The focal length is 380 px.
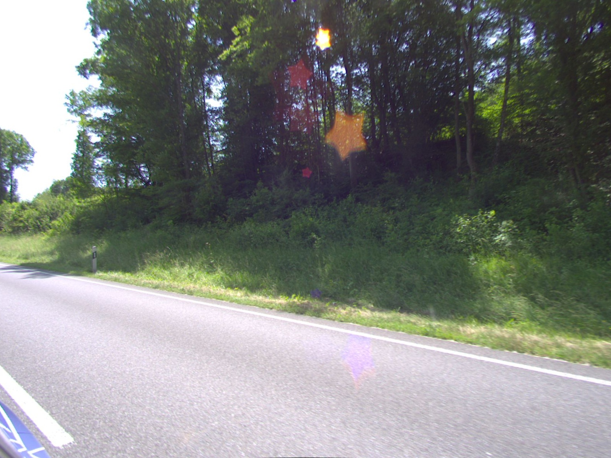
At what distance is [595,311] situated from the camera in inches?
233

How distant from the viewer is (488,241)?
10.4 m

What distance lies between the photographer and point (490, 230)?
10.5m

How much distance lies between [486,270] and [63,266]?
1921cm

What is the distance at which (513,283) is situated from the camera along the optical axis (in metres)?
8.50

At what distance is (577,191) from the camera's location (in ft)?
42.7

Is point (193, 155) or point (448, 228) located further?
point (193, 155)

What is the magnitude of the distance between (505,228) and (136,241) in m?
19.3

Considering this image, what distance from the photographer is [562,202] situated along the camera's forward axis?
13.1m

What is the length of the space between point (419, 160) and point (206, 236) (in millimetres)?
13662

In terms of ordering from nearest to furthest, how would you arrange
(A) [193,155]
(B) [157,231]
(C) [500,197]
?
(C) [500,197], (B) [157,231], (A) [193,155]

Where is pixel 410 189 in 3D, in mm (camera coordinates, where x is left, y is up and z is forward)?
(-5746, 2114, 20769)

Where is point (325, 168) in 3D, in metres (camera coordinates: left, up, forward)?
(-1.38, 3.99, 25.67)

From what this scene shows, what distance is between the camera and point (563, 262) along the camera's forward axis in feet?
29.1

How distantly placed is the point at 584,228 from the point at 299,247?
866cm

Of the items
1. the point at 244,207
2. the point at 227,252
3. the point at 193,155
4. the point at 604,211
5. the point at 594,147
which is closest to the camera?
the point at 604,211

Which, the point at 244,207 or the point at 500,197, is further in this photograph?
the point at 244,207

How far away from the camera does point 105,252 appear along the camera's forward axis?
24.1 meters

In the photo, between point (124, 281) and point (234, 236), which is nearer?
point (124, 281)

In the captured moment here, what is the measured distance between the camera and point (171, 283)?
11668 millimetres

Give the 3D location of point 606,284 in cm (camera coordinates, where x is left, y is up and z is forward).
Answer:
(-613, -109, 772)

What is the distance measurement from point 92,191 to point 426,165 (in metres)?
30.0

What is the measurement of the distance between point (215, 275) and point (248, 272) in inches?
61.2
